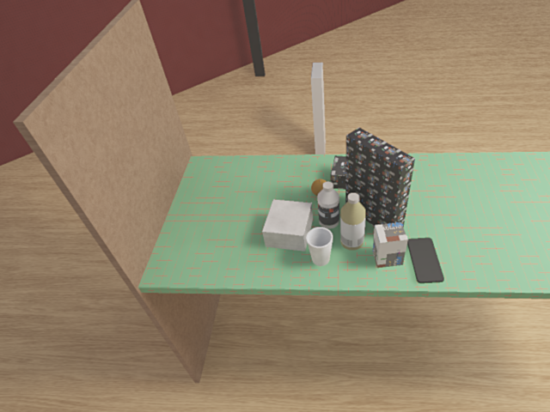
the box seen at (389, 245) observed depth - 106.9 cm
the bottle seen at (328, 206) observed depth - 119.8 cm
the surface at (399, 178) observed depth - 103.5 cm
the surface at (347, 219) observed depth - 110.9 cm
